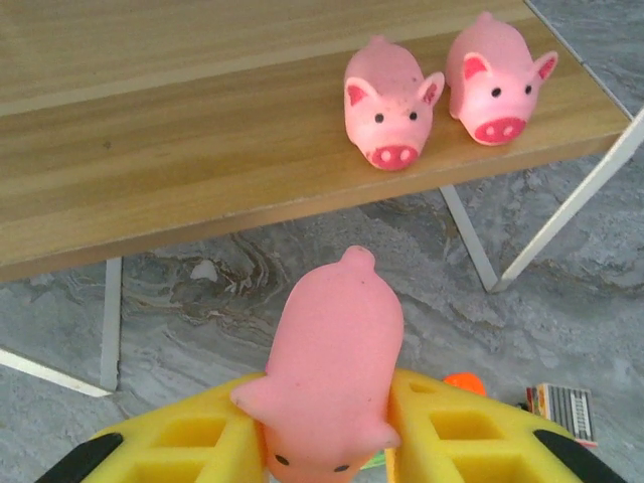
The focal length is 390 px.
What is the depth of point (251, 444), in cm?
6.7
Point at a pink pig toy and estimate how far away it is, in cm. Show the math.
Location: (318, 403)
Opposite edges: (287, 303), (373, 454)
Size in pixels = sqrt((373 - 287)**2 + (454 - 303)**2) = 174 px
True size ~ 3.5 cm
Depth = focal length * true size / size in pixels = 390 * 3.5 / 174 = 7.8 cm
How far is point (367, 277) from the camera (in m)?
0.086
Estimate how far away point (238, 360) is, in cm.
27.4
